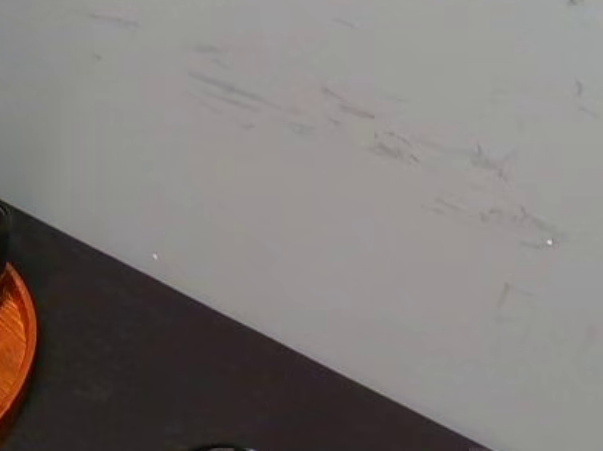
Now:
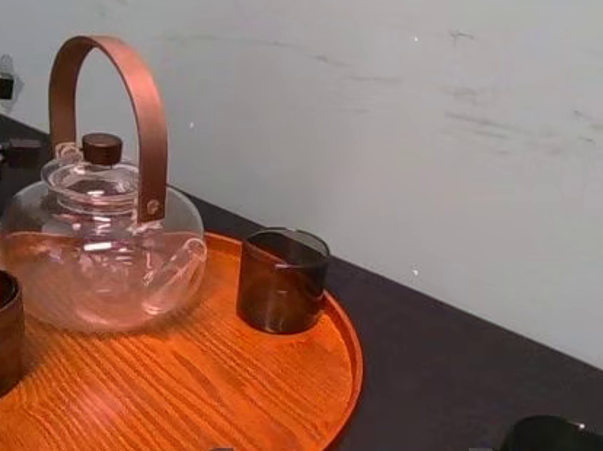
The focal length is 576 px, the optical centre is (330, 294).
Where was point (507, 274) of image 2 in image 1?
[252, 265]
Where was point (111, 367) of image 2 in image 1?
out of view
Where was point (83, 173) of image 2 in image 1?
out of view
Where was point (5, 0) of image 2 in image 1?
out of view
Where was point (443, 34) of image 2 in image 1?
out of view
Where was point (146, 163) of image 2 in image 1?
out of view
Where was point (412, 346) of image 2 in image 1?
[122, 345]
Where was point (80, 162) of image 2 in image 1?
out of view
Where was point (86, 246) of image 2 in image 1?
out of view
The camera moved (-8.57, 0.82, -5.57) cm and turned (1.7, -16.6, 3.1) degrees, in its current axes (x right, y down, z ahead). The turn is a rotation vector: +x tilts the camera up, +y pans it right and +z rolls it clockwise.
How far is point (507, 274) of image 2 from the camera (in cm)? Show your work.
Match in image 1: (252, 265)
Lens distortion: small
Without the rotation = (252, 265) rotated by (-1.7, 16.6, -3.1) degrees = (419, 282)
Parallax in x = 419 - 507 = -88 px
Pixels from centre = 419 - 330 = 89 px
Depth = (focal length × move right - pixels from centre × move ahead) / parallax = (576 × (-8.57) - 89 × (-5.57)) / (-88) = (-4936.32 - (-495.73)) / (-88) = -4440.59 / (-88) = 50.5 cm
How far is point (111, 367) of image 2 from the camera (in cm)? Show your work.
Match in image 1: out of view, so can't triangulate
Depth ≈ 36.9 cm
